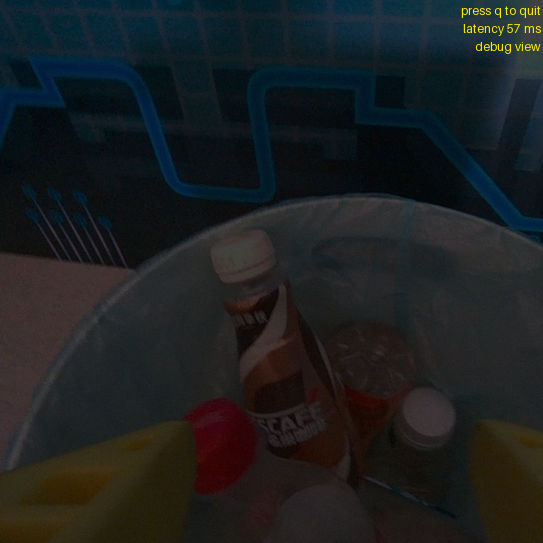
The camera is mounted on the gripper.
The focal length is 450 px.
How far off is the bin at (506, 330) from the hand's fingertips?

7.2 in

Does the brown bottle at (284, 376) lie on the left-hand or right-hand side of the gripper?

Left

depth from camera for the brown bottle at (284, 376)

9.2 in

